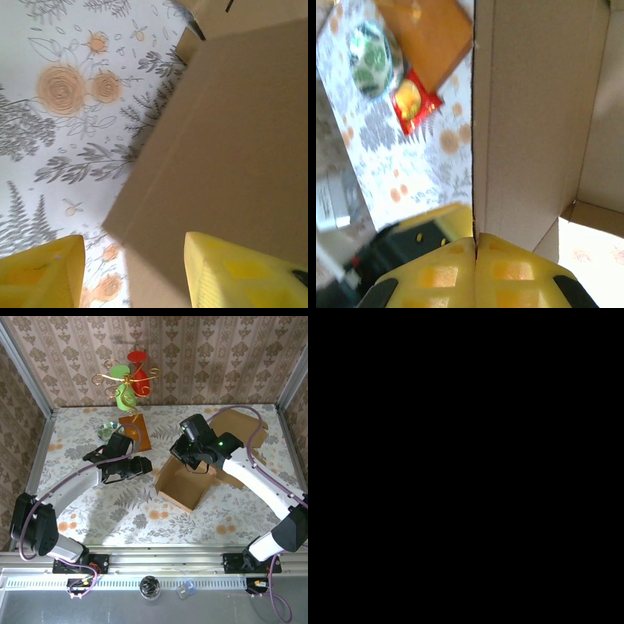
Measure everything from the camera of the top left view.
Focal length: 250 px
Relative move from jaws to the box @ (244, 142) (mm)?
69 millimeters to the right; 11 millimeters up; 74 millimeters forward
